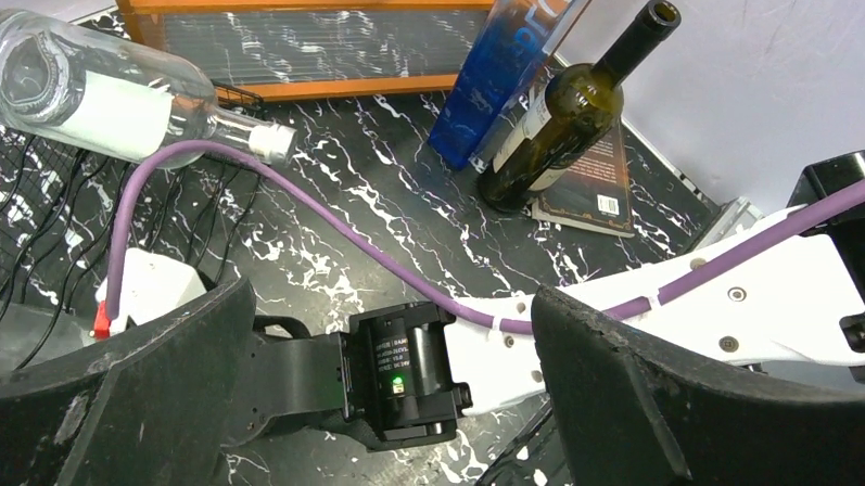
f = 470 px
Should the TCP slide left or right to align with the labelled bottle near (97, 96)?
With the gripper as reference, the labelled bottle near (97, 96) sits to the left.
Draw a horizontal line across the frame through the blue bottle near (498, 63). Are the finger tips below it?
Yes.
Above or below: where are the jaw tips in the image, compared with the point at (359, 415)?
The jaw tips appear above the point at (359, 415) in the image.
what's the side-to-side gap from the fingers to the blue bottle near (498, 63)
Laterally, the blue bottle near (498, 63) lies away from the gripper tips by 102mm to the right.
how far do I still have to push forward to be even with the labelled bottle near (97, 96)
The forward offset of the labelled bottle near (97, 96) from the gripper's fingertips along the approach axis is 222mm.
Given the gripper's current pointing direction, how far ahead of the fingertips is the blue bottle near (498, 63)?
Measured along the approach axis, the fingertips are short of the blue bottle near (498, 63) by 334mm.
